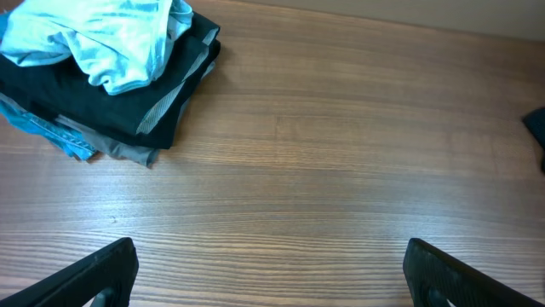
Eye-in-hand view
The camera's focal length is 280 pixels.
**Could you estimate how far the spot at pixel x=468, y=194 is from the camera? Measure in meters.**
0.549 m.

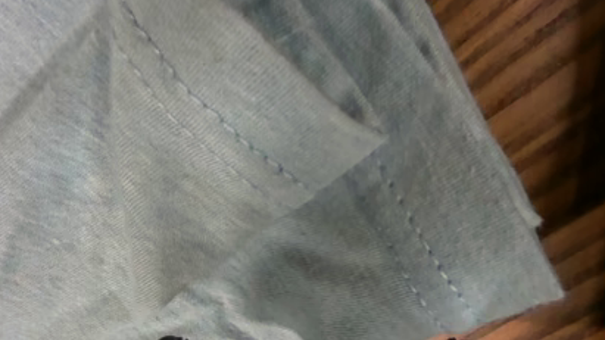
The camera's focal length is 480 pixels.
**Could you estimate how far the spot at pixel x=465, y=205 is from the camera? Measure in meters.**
0.092 m.

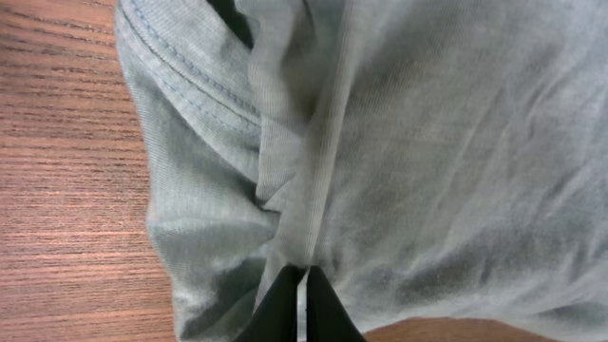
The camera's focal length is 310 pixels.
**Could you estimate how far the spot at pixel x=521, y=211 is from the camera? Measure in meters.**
0.113 m.

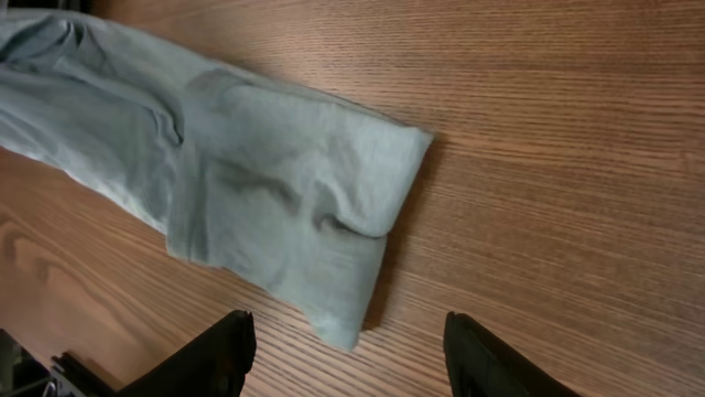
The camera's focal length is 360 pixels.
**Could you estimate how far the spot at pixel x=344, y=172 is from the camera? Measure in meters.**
0.260 m.

